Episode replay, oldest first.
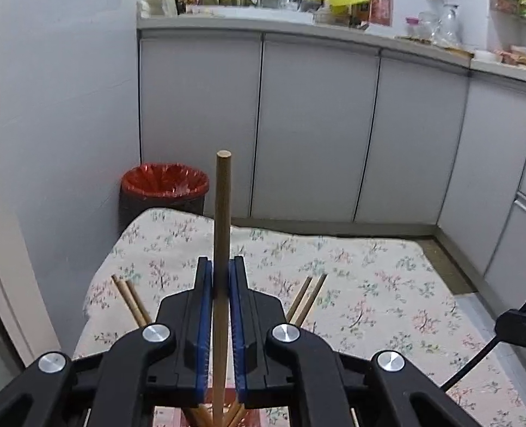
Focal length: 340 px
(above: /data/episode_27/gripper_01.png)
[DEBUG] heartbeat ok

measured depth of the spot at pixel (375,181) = 1191 mm
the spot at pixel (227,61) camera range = 963 mm
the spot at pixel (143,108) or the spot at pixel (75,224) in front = the spot at pixel (75,224)
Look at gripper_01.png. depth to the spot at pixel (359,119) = 1078 mm
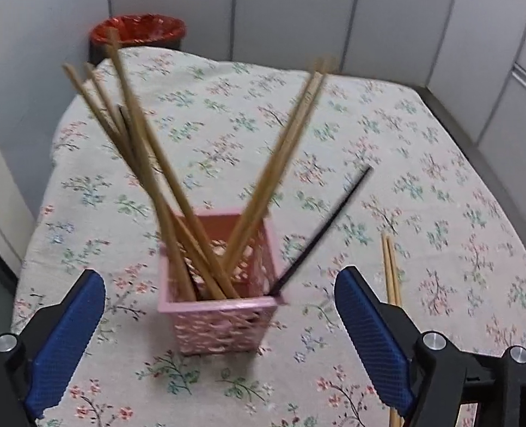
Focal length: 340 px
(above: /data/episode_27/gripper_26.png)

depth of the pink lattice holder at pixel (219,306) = 184 mm
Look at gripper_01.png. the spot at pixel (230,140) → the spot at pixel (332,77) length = 401 mm
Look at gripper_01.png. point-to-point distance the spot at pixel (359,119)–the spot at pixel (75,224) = 922 mm
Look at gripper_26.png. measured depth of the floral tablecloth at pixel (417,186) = 422 mm
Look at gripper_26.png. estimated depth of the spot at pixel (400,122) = 517 mm
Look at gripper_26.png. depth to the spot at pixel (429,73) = 1144 mm
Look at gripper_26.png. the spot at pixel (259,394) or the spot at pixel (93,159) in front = the spot at pixel (259,394)
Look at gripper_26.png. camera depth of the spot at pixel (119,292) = 275 mm
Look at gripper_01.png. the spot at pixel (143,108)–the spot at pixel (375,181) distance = 857 mm
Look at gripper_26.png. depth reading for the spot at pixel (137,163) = 175 mm
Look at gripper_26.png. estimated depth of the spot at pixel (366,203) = 389 mm
